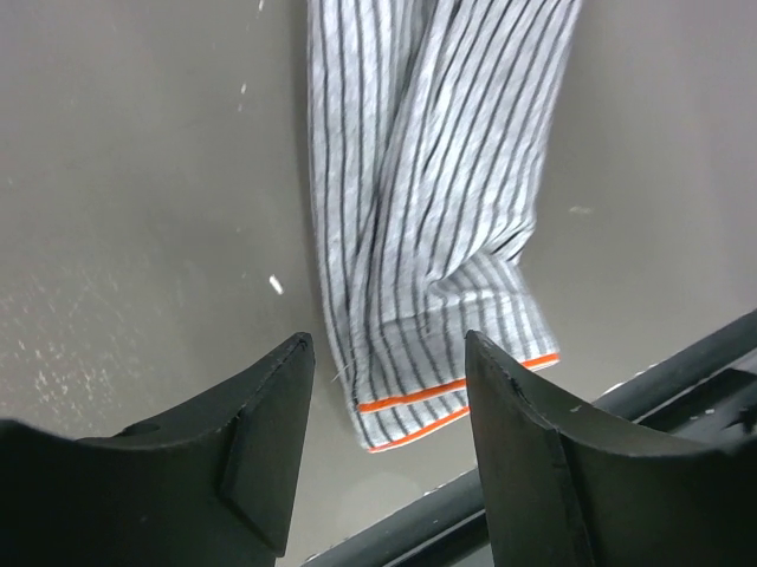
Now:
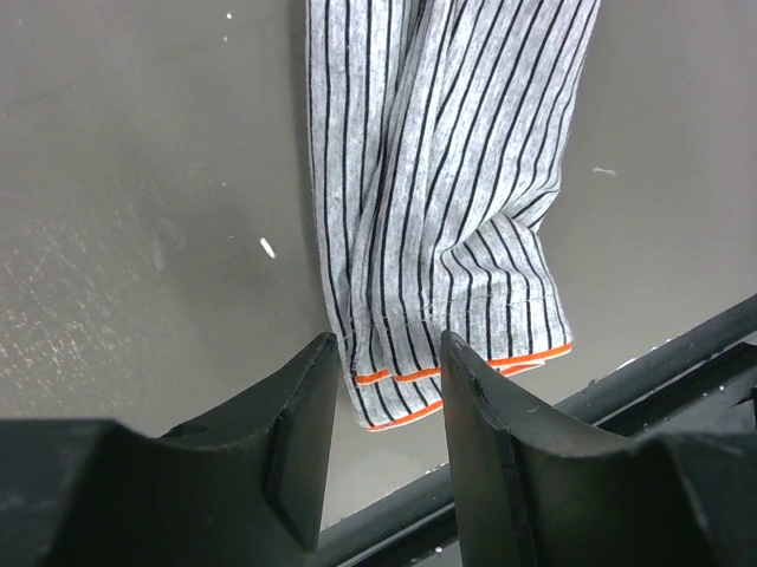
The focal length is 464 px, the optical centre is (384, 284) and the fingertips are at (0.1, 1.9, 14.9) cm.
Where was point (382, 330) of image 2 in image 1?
[382, 352]
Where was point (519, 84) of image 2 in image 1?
[494, 140]
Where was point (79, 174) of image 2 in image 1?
[114, 223]
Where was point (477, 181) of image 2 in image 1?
[459, 223]
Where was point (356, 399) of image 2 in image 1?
[357, 422]
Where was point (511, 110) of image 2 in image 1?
[487, 163]
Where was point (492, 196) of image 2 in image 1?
[473, 236]
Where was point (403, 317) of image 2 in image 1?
[402, 338]
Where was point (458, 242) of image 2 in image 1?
[445, 276]
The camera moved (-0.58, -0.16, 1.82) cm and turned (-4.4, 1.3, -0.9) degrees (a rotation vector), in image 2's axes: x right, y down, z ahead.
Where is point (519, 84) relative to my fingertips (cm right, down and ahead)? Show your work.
In image 1: (494, 140)
Lens distortion: small
Corrected for the turn = (494, 140) rotated by (4.4, -1.3, 0.9) degrees = (488, 103)
Disparity in x = 488 - 519 = -31 px
Pixels from centre = 488 - 384 = 104 px
Depth = (focal length * move right - pixels from centre * move ahead) / disparity = (464 * (-0.58) - 104 * 1.82) / (-31) = (-269.12 - 189.28) / (-31) = -458.4 / (-31) = 14.8 cm
Right of the camera ~ 4.4 cm
Down from the camera ~ -6.5 cm
From the fingertips = (right, down, depth) - fingertips = (4.4, -6.5, 14.8) - (0.1, 1.9, 14.9) = (4.3, -8.4, -0.1) cm
Between the fingers? no
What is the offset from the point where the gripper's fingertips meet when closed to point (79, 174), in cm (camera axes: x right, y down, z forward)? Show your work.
In image 1: (114, 223)
Lens distortion: small
Corrected for the turn = (114, 223) rotated by (4.4, -1.3, 0.9) degrees = (97, 181)
Disparity in x = 97 - 79 = 18 px
Pixels from centre = 97 - 384 = -287 px
Depth = (focal length * move right - pixels from centre * move ahead) / disparity = (464 * (-0.58) - (-287) * 1.82) / 18 = (-269.12 - (-522.34)) / 18 = 253.22 / 18 = 14.1 cm
Right of the camera = (x - centre x) * depth / focal length = (79 - 384) * 14.1 / 464 = -9.3 cm
Down from the camera = (y - centre y) * depth / focal length = (174 - 284) * 14.1 / 464 = -3.3 cm
From the fingertips = (right, down, depth) - fingertips = (-9.3, -3.3, 14.1) - (0.1, 1.9, 14.9) = (-9.4, -5.2, -0.8) cm
Between the fingers? no
